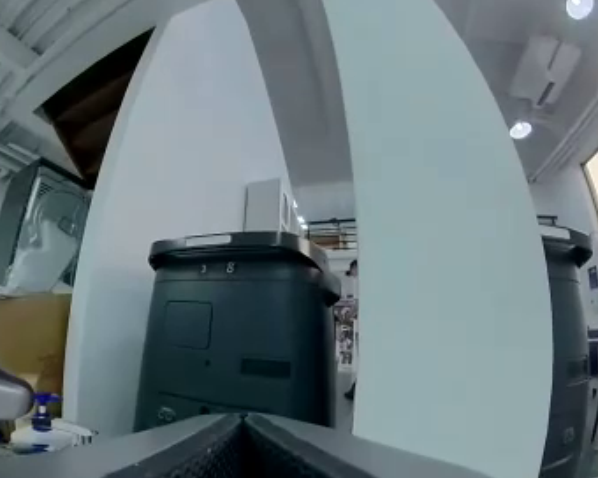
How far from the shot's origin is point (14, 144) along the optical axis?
1.743 metres

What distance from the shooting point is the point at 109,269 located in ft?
2.425

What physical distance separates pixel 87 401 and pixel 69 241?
1218mm

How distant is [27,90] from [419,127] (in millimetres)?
2559

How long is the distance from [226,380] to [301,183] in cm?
616.8

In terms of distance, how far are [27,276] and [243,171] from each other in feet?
5.408

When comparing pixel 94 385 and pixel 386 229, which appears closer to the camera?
pixel 386 229

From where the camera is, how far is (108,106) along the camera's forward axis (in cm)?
170.4

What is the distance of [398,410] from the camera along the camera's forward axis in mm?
227

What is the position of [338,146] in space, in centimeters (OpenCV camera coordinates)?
(80.8, -183.3, 536.2)

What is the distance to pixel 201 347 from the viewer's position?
0.602 m

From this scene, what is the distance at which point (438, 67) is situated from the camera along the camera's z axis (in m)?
0.358

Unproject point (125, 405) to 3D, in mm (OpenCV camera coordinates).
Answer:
(-594, 576, 684)

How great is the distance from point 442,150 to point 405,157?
4.7cm

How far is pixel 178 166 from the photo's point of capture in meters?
1.194

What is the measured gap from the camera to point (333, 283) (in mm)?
755

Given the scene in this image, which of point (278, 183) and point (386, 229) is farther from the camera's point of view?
point (278, 183)

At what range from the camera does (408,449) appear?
0.211 metres

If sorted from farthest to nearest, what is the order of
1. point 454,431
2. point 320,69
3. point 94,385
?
point 320,69 > point 94,385 > point 454,431

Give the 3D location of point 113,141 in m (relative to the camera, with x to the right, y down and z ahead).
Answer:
(-0.695, -0.411, 0.868)

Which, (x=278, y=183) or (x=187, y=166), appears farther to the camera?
(x=278, y=183)

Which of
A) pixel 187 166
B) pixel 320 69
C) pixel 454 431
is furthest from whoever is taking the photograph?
pixel 320 69

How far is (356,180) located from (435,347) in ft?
0.659
